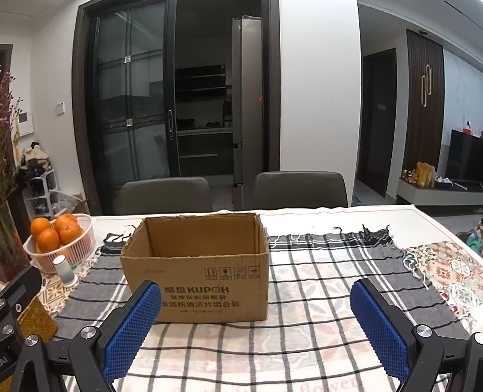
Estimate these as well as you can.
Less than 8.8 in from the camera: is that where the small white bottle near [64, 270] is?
nope

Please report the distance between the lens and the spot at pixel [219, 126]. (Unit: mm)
3583 mm

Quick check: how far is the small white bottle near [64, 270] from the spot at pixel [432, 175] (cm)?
311.3 cm

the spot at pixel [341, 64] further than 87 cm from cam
yep

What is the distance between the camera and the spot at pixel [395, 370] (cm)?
5.1 cm

